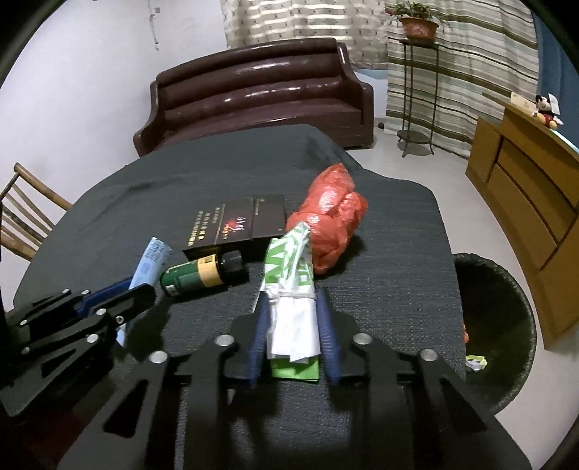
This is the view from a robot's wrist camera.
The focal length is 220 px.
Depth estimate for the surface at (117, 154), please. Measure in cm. About 138.1 centimetres from the camera.
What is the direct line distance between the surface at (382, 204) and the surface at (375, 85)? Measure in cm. Straight line: 213.6 centimetres.
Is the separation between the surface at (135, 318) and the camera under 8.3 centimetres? no
